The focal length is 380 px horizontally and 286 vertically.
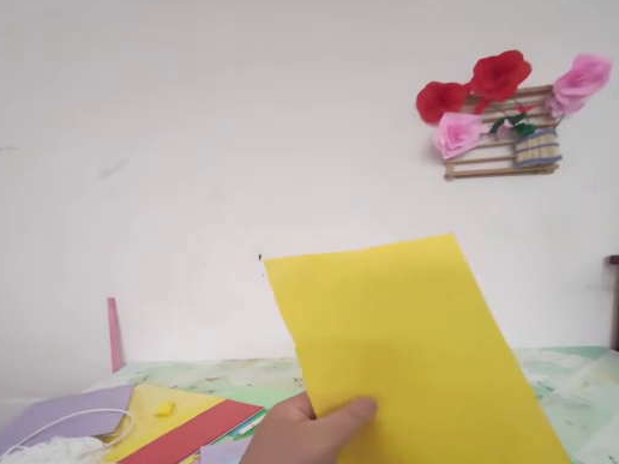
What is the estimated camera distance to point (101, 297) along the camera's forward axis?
0.99 meters

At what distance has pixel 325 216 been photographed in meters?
1.08

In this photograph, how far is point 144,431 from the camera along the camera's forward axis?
509 mm

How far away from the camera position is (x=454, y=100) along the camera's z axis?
909 mm

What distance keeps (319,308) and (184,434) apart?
0.48 m

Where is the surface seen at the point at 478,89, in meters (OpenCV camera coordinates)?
(0.332, -0.358, 0.907)

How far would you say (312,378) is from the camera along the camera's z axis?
0.22 metres

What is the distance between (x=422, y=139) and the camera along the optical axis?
1079 mm

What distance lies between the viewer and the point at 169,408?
59.8 cm

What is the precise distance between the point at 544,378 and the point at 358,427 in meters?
0.69

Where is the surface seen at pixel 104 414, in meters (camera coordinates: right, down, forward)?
(-0.376, 0.437, 0.579)

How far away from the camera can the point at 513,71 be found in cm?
86.3

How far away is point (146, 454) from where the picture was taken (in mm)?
442

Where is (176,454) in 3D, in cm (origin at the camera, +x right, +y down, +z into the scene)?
(-18.7, 41.2, 43.6)

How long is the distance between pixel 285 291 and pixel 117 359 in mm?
988
